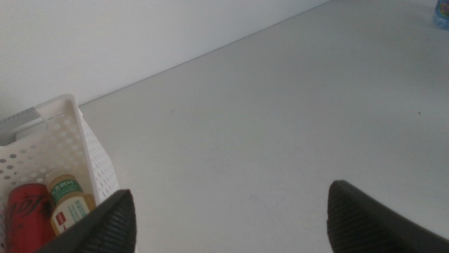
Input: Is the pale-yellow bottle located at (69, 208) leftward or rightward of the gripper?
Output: left
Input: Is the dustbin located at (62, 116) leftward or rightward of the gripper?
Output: left
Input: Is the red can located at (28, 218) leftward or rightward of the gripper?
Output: left
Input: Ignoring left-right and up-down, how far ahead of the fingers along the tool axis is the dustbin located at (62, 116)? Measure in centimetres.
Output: about 32.3 centimetres
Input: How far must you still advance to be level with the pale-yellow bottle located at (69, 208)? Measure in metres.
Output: about 0.243 metres
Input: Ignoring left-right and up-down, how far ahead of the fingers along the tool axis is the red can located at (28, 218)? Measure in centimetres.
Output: about 24.5 centimetres
